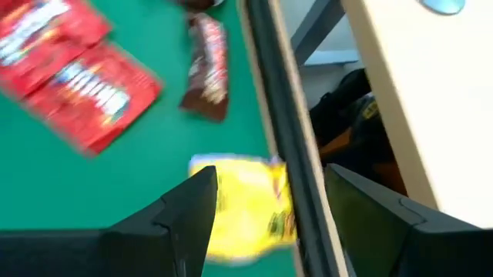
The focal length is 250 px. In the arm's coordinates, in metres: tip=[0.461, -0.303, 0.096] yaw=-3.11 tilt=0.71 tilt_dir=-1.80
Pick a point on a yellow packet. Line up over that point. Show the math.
Yellow packet: at (243, 208)
Going straight down, the gripper lands at: (237, 195)
Gap right in the picture: about 0.004 m
Gap up in the picture: about -0.008 m
Picture right, in the arm's axes = (cos(yaw), sin(yaw)) = (cos(-3.11), sin(-3.11)) = (-1.000, -0.032)
Picture up, in the arm's axes = (-sin(yaw), cos(yaw)) = (0.032, -1.000)
Move = gap right * picture right + gap up * picture up = 0.004 * (-1.000, -0.032) + (-0.008) * (0.032, -1.000) = (-0.004, 0.008) m
Target = tip + move = (0.461, -0.303) + (-0.004, 0.008) = (0.457, -0.295) m
Distance to move = sqrt((-0.004)^2 + 0.008^2) = 0.009 m
Lined up before moving (within 0.02 m)? 0.009 < 0.02, so yes
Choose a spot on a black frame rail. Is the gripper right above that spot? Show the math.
Black frame rail: at (281, 131)
Going straight down, the gripper lands at: (237, 195)
Gap right in the picture: about 0.037 m
Gap up in the picture: about 0.054 m
Picture right, in the arm's axes = (cos(yaw), sin(yaw)) = (cos(-3.11), sin(-3.11)) = (-1.000, -0.032)
Picture up, in the arm's axes = (-sin(yaw), cos(yaw)) = (0.032, -1.000)
Move = gap right * picture right + gap up * picture up = 0.037 * (-1.000, -0.032) + 0.054 * (0.032, -1.000) = (-0.035, -0.055) m
Target = tip + move = (0.461, -0.303) + (-0.035, -0.055) = (0.426, -0.358) m
Distance to move = sqrt((-0.035)^2 + (-0.055)^2) = 0.065 m
Lined up (within 0.02 m)? 0.065 >= 0.02, so no
